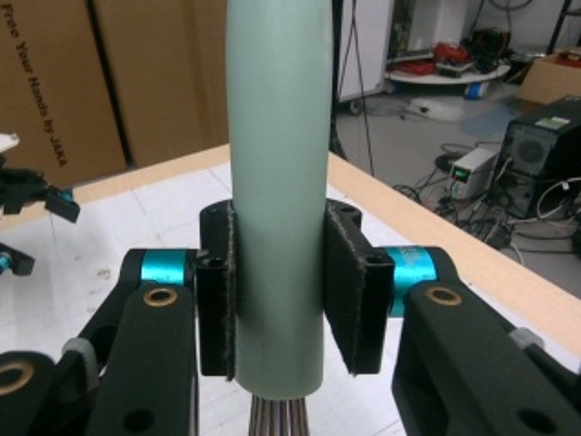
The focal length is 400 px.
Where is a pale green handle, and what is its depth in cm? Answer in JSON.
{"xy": [280, 29], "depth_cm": 8.0}
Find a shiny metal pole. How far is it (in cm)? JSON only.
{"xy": [276, 416], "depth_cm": 9.9}
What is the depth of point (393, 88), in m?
2.929
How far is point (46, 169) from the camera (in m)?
2.052
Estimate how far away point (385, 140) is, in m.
2.288
